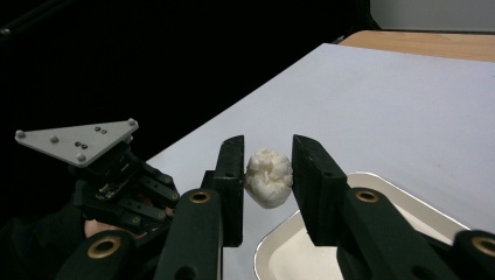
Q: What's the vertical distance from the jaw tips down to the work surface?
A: 15.9 cm
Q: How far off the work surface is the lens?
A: 22.7 cm
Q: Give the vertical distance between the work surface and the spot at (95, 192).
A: 13.5 cm
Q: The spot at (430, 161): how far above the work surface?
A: 0.0 cm
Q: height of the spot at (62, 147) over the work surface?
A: 18.2 cm
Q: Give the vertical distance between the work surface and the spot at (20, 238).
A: 10.3 cm
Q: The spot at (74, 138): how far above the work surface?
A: 18.1 cm
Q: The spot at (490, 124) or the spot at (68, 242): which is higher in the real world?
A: the spot at (68, 242)
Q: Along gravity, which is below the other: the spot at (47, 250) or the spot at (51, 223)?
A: the spot at (47, 250)
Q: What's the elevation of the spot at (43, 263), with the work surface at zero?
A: 7.2 cm
